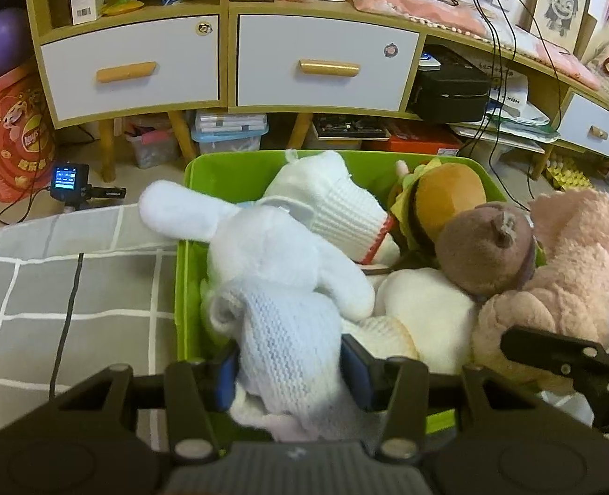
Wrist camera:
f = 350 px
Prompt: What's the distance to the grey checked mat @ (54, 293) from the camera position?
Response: It's 21.6cm away.

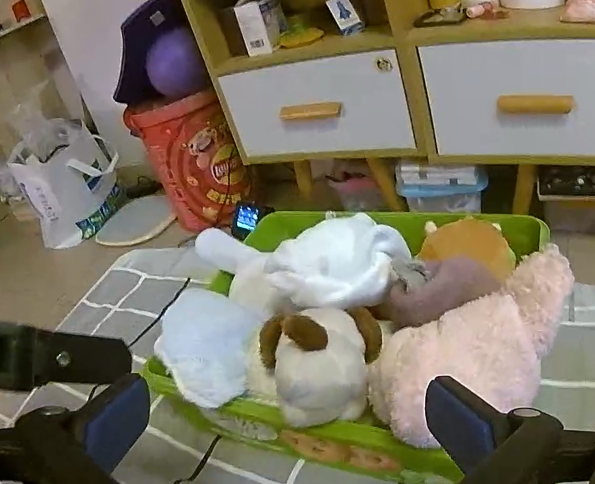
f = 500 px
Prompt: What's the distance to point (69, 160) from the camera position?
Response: It's 135.8cm away.

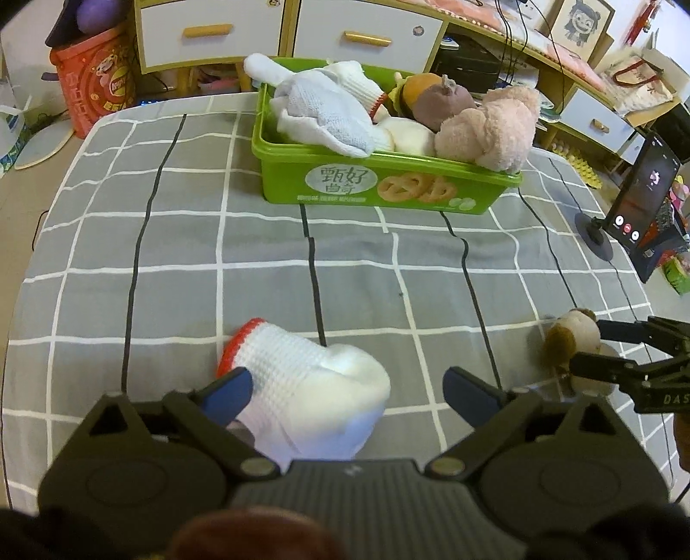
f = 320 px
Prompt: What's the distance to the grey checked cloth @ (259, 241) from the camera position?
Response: It's 24.5cm away.

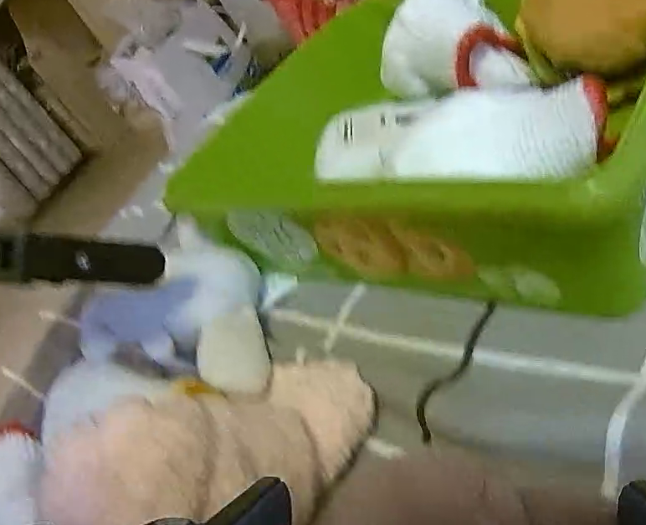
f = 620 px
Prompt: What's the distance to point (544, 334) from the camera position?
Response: It's 21.7cm away.

